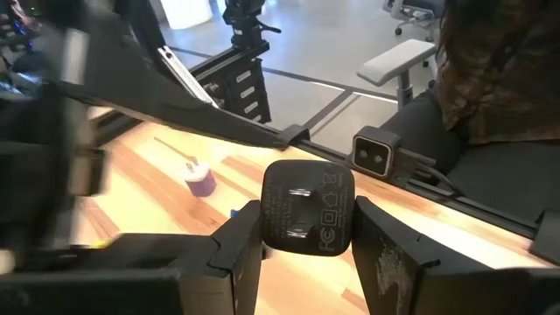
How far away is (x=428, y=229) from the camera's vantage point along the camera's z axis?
277 millimetres

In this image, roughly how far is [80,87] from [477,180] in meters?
0.68

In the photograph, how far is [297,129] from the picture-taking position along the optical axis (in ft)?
1.39

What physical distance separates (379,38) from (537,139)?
102.81 inches

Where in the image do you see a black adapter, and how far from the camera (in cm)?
[308, 207], 9.5 cm

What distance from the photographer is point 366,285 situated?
85mm

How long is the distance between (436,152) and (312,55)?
2392 mm

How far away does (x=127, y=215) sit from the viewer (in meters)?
0.36

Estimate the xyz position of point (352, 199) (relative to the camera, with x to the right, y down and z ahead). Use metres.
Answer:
(0.024, 0.013, 0.096)

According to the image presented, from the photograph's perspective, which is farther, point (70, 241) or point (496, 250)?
point (496, 250)

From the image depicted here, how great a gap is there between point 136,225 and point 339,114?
5.719 feet

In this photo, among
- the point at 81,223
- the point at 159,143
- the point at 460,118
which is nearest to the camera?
the point at 81,223

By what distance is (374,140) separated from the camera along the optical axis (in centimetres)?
30.9

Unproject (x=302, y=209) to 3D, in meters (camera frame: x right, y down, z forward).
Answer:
(0.007, 0.017, 0.095)

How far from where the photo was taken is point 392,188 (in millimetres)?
323

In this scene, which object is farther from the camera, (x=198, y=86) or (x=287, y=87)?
(x=287, y=87)

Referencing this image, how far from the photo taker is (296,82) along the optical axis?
240.9 centimetres

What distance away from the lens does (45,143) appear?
0.310 ft
